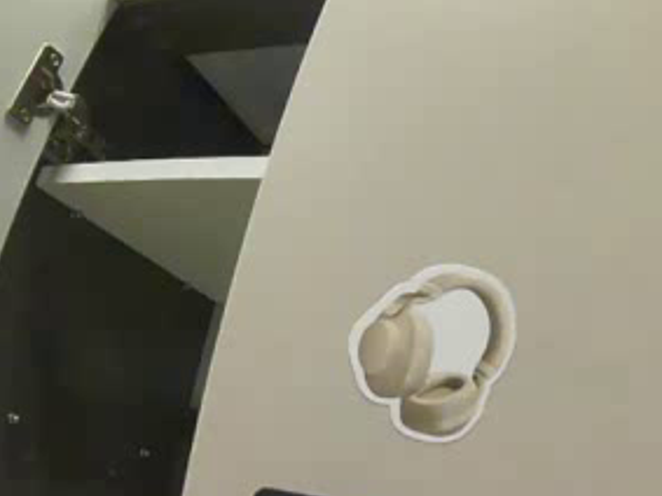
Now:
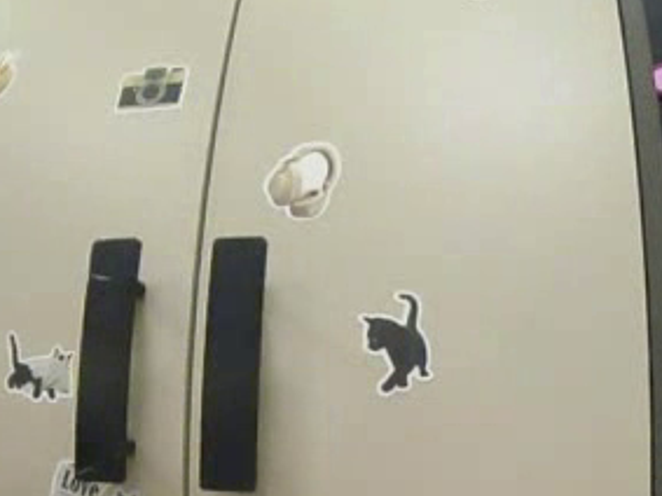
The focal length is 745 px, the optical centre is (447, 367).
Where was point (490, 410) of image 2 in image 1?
out of view
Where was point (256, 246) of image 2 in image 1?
out of view
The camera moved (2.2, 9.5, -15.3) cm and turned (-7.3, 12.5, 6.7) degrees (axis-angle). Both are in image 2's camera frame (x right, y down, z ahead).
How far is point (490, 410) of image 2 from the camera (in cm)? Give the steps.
In image 1: out of view, so can't triangulate
Depth by eye ≈ 40.1 cm
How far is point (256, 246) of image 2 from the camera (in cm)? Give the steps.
In image 1: out of view, so can't triangulate
Depth by eye ≈ 37.3 cm
